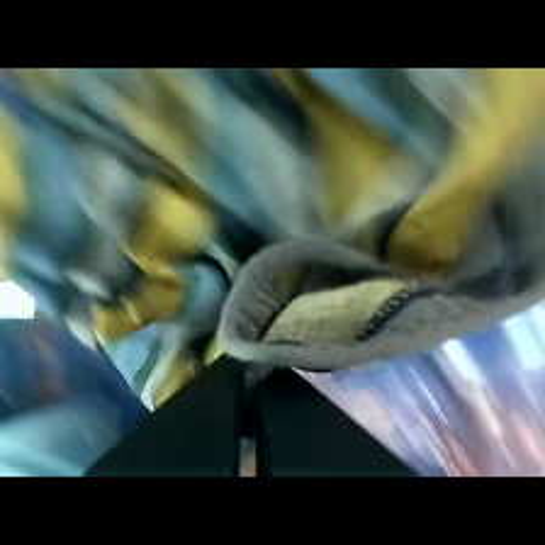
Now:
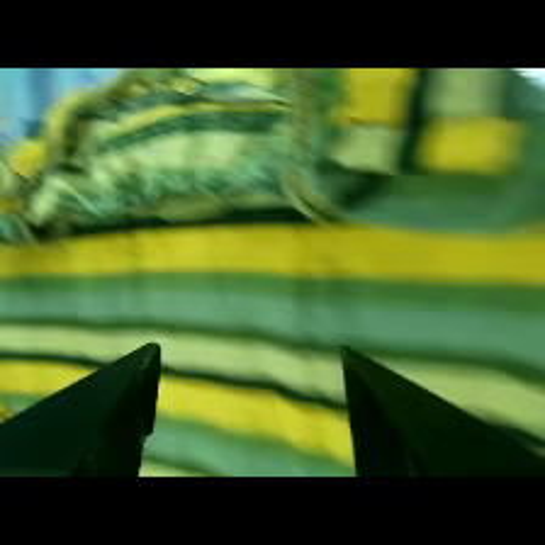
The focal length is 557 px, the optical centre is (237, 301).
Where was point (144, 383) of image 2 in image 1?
on the gripper
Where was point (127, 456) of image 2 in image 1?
on the gripper
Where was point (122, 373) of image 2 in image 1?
on the gripper
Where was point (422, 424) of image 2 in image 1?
on the gripper
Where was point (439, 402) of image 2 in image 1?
on the gripper
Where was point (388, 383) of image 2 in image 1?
on the gripper
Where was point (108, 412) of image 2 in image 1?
on the gripper
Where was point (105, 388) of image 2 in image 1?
on the gripper
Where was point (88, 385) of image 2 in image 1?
on the gripper
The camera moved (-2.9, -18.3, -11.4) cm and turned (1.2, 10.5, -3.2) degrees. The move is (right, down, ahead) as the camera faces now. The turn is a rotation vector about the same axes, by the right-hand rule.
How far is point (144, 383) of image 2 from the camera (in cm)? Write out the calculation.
Match in image 1: it moves with the camera, so can't triangulate
Depth ~ 14.9 cm
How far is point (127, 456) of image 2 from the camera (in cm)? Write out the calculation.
Match in image 1: it moves with the camera, so can't triangulate
Depth ~ 14.0 cm
